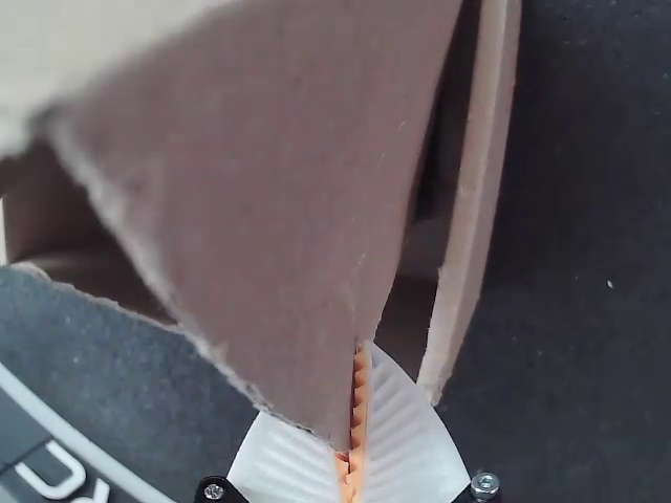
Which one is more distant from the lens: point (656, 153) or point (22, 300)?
Point (22, 300).

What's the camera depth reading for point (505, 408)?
233mm.

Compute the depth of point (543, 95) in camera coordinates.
197mm.

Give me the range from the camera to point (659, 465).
213mm.

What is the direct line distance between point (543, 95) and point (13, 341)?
362mm.

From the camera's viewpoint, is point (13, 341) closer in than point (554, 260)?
No.

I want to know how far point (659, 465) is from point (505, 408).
86mm.

